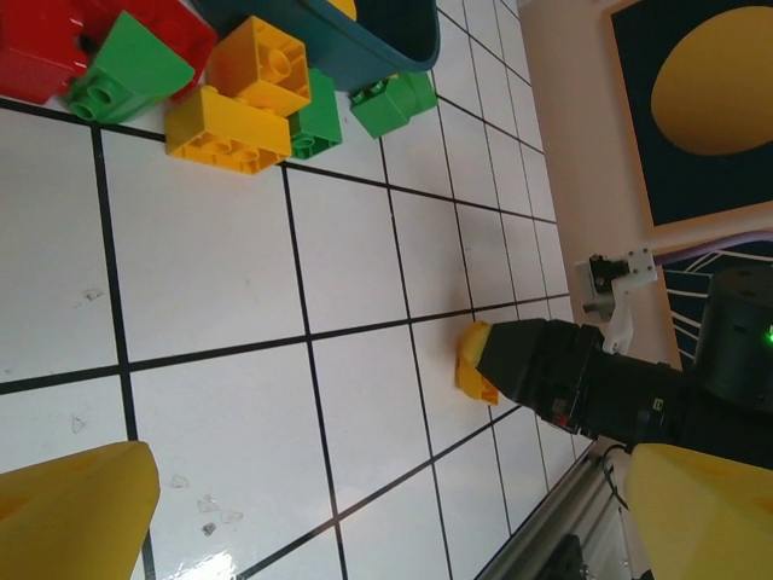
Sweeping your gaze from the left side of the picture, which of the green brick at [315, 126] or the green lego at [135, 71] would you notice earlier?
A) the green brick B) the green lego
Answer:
B
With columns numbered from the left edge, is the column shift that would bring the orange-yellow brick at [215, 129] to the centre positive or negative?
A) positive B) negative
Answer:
A
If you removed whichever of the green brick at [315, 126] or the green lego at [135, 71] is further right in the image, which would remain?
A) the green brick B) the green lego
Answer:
B
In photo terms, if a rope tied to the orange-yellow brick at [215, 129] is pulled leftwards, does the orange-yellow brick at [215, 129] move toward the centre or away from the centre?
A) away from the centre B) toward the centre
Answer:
A
